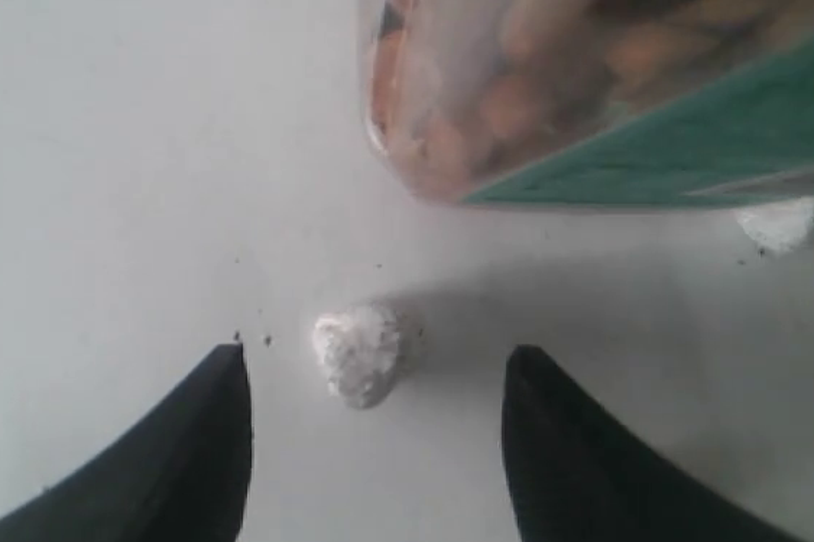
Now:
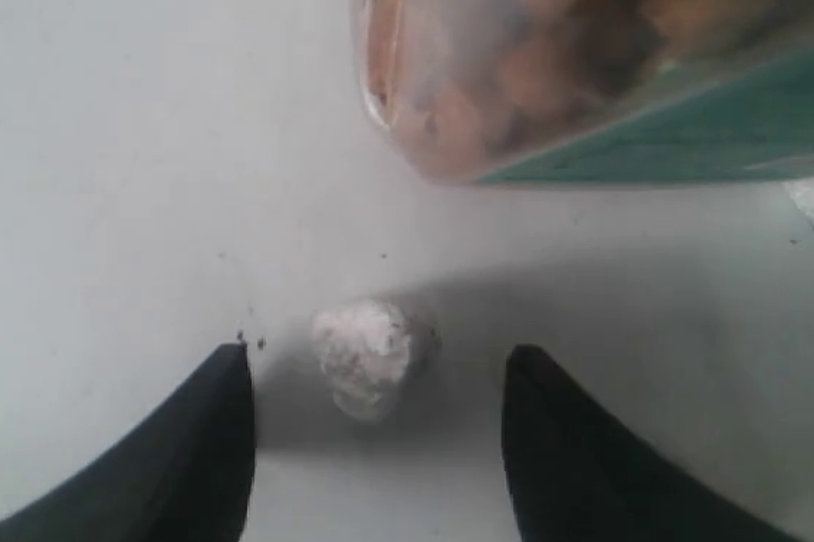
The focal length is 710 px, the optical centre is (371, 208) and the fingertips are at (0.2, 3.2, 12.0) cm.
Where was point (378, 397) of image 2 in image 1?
[370, 386]
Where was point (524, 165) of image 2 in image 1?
[501, 185]
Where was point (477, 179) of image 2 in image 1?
[463, 199]
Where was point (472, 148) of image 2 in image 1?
[458, 170]
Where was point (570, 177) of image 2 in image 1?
[540, 198]
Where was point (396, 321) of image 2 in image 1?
[388, 320]
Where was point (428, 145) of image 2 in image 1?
[421, 168]
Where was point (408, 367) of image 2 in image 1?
[396, 360]
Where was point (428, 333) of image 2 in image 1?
[416, 330]
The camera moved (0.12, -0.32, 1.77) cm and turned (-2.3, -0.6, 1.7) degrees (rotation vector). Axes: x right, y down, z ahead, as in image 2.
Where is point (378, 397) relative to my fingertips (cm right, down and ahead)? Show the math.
Same point in image 1: (370, 386)
Lens distortion: small
Without the rotation = (370, 386) rotated by (2.3, 0.6, -1.7) degrees = (382, 356)
Disparity in y = 356 - 397 = -41 px
Pixels from centre = 356 - 208 = 148 px
Depth = (focal length · move down - pixels from centre · move ahead) / disparity = (710 · (-0.32) - 148 · 1.77) / (-41) = (-227.2 - 261.96) / (-41) = -489.16 / (-41) = 11.9 cm
Right of the camera = (x - centre x) · depth / focal length = (378 - 371) · 11.9 / 710 = 0.1 cm
Down from the camera = (y - centre y) · depth / focal length = (397 - 208) · 11.9 / 710 = 3.2 cm
Offset = (right, down, depth) - fingertips = (0.1, 3.2, 11.9) - (0.2, 3.2, 12.0) = (-0.1, 0.0, -0.1) cm
Between the fingers? yes
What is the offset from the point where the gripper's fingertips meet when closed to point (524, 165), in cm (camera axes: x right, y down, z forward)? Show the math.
Same point in image 1: (501, 185)
Lens distortion: small, but the parallax is too slight for a reliable depth
Depth ≈ 10.0 cm
Right of the camera = (x - centre x) · depth / focal length = (524 - 371) · 10.0 / 710 = 2.2 cm
Down from the camera = (y - centre y) · depth / focal length = (165 - 208) · 10.0 / 710 = -0.6 cm
Offset = (right, down, depth) - fingertips = (2.2, -0.6, 10.0) - (0.2, 3.2, 12.0) = (2.0, -3.8, -2.0) cm
Between the fingers? no
